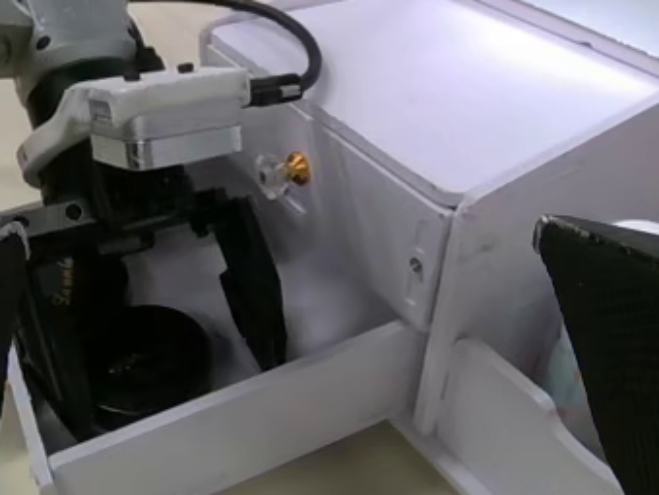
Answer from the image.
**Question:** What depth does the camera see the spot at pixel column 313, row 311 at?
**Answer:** roughly 0.337 m

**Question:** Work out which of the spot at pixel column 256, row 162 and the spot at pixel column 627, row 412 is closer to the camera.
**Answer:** the spot at pixel column 627, row 412

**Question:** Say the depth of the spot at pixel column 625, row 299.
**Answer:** roughly 0.090 m

